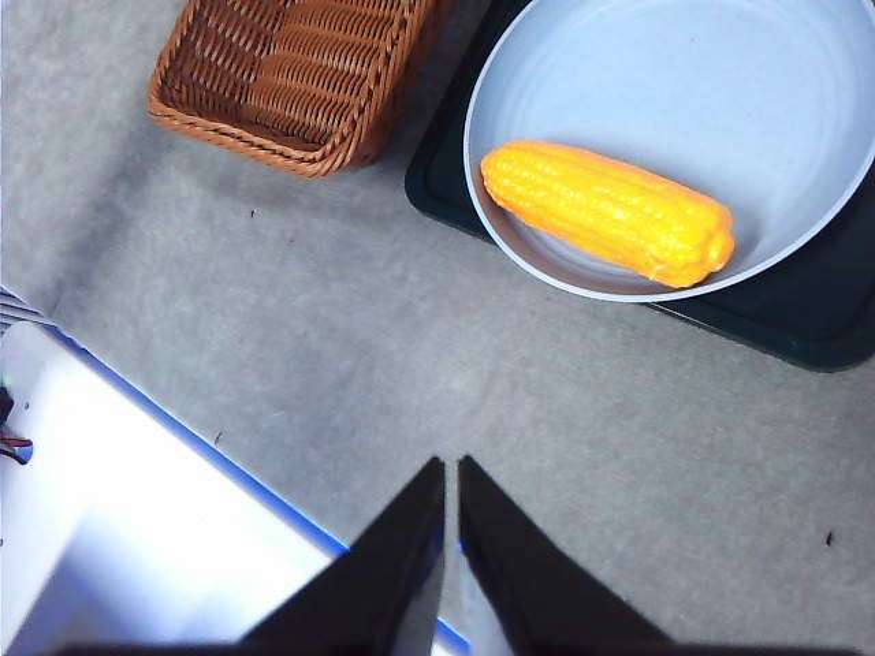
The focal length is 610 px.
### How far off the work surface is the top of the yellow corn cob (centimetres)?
5.1 centimetres

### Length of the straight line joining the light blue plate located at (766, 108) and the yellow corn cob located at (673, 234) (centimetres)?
9.7 centimetres

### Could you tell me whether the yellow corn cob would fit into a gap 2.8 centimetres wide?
No

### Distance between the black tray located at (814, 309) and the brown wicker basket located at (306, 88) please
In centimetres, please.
34.7 centimetres

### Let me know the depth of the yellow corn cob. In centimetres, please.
26.6 centimetres

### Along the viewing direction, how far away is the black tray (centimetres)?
27.9 centimetres

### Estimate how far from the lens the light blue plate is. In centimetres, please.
30.4 centimetres

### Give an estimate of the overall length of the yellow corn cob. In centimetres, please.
13.0 centimetres

